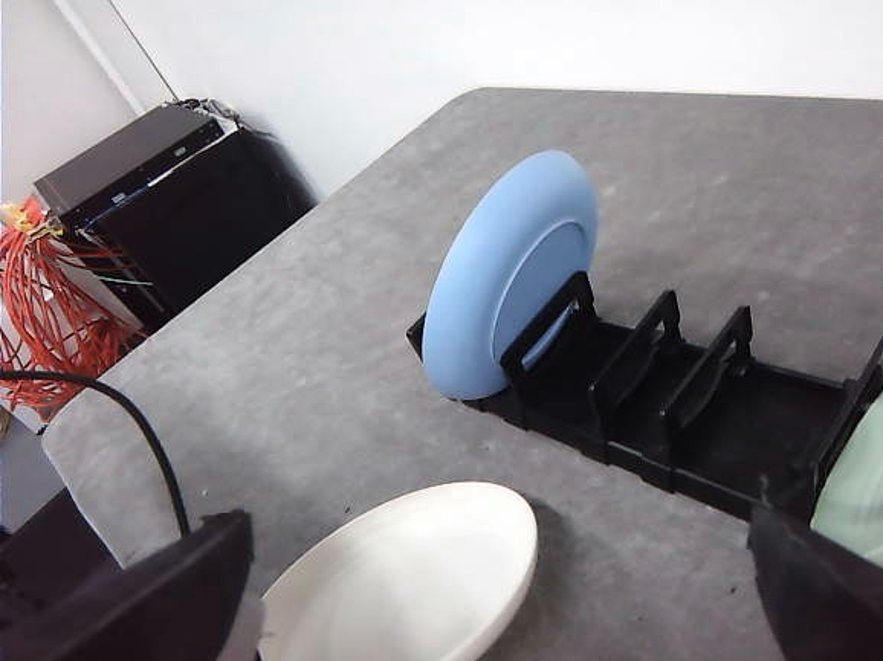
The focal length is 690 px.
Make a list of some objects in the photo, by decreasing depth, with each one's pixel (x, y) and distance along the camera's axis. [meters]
1. black computer case: [179, 205]; 1.701 m
2. blue plate: [535, 228]; 0.455 m

